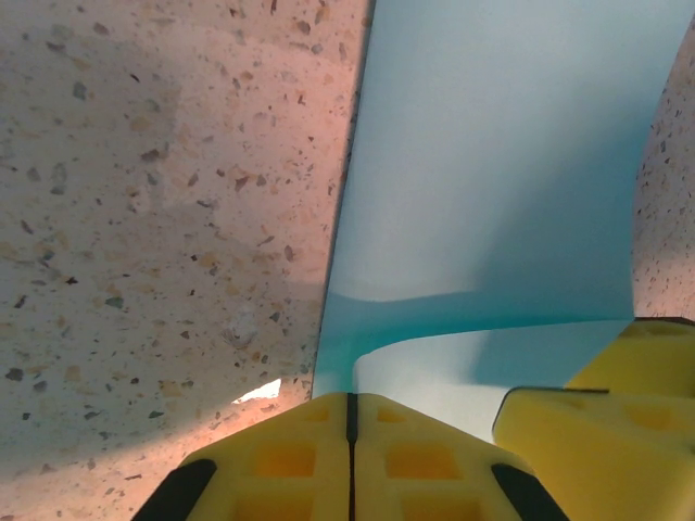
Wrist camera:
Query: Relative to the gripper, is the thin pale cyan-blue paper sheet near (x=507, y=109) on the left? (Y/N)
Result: N
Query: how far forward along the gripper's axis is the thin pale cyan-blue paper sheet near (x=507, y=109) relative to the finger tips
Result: 5.2 centimeters
